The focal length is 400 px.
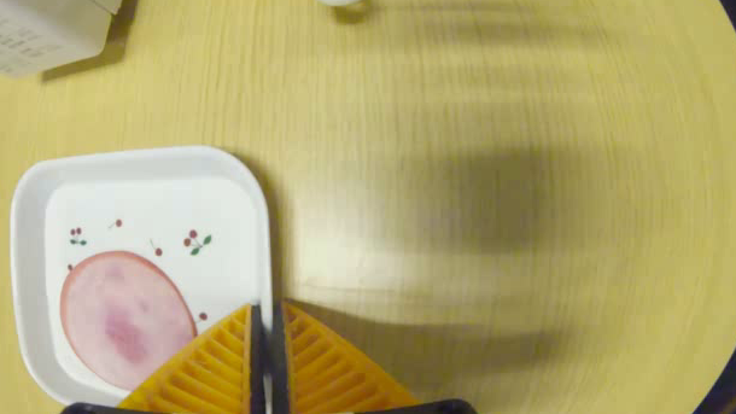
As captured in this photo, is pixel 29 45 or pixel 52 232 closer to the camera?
pixel 29 45

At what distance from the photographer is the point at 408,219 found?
15.1cm

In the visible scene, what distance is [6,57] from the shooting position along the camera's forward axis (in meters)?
0.115

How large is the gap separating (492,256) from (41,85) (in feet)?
0.889

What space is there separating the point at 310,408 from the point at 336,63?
0.479 feet

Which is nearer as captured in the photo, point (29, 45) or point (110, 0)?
point (29, 45)

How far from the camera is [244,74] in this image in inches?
6.20

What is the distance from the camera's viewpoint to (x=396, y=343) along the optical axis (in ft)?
0.491

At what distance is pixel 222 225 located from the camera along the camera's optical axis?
0.153 metres

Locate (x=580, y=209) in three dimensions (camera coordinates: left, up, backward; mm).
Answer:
(-93, -4, -147)

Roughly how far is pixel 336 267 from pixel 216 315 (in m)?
0.057

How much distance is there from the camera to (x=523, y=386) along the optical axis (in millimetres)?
146

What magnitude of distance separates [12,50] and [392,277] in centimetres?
21.3

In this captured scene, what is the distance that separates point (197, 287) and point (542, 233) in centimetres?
14.6

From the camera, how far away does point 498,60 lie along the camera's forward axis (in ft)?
0.498

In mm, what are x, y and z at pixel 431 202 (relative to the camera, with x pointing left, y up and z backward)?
(-25, 2, -151)

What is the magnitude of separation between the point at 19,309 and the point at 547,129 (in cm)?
27.7

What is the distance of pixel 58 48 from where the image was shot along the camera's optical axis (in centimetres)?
12.3

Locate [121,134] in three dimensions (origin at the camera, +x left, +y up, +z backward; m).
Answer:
(0.120, 0.039, -0.159)

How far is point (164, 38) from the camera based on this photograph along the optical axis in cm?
16.1
